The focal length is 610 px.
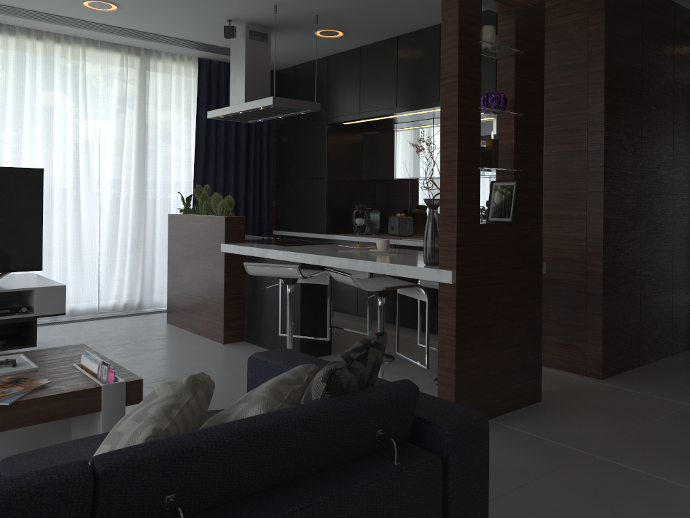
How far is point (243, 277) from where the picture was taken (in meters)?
4.78

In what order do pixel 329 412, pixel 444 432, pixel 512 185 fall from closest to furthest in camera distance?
1. pixel 329 412
2. pixel 444 432
3. pixel 512 185

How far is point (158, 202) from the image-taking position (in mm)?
6145

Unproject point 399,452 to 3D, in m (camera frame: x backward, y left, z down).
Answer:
(-1.61, -0.14, 0.49)

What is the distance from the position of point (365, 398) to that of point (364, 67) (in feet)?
15.0

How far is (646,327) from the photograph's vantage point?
4.22 meters

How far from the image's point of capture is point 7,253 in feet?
13.5

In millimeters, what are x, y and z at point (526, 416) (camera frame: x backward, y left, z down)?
(-3203, -920, 794)

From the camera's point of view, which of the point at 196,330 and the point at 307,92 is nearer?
the point at 196,330

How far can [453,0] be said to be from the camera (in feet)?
9.27

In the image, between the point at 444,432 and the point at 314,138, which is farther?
the point at 314,138

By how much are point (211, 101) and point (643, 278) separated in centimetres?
441

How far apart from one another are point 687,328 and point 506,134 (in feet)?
8.35

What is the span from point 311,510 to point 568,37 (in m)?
3.52

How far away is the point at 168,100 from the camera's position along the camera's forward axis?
6029mm

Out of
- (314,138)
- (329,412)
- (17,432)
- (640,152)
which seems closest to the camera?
(329,412)

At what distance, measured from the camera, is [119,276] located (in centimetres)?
594

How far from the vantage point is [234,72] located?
5084mm

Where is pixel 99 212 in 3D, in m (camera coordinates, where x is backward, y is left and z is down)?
(-5.74, 2.30, -0.44)

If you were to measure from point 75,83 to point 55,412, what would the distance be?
13.1ft

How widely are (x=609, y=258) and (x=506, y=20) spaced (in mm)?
1650

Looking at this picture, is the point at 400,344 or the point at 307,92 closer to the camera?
the point at 400,344

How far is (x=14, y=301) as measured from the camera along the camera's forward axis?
4.21m
